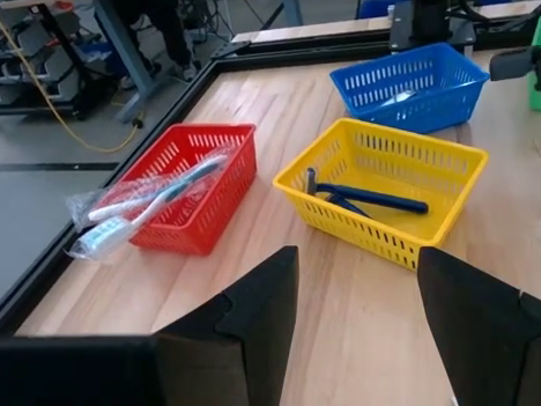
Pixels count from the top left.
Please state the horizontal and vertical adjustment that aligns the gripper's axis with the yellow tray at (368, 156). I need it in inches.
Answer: Right by 1.2 inches / down by 1.3 inches
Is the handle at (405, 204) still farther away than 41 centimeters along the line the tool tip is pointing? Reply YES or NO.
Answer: NO
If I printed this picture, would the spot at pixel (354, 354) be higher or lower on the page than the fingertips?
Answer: Lower
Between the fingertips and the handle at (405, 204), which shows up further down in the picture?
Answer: The fingertips
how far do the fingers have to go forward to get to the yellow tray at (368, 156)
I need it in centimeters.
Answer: About 27.9 centimeters
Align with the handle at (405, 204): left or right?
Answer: Right
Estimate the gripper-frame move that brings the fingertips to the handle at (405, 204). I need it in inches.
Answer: Right by 2.4 inches / down by 2.5 inches / forward by 8.7 inches
